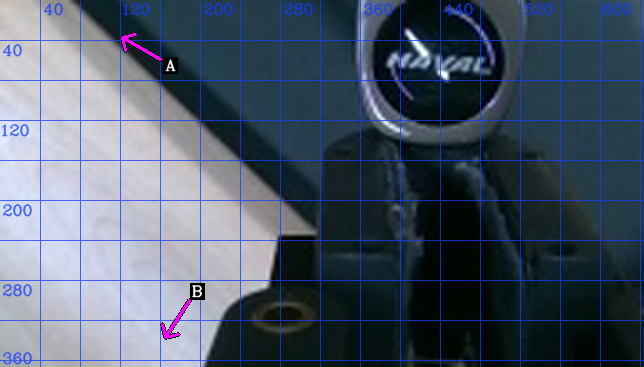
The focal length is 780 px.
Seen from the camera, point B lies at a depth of 28.2 cm.
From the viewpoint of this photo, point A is 28.1 cm away.
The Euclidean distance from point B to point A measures 10.8 cm.
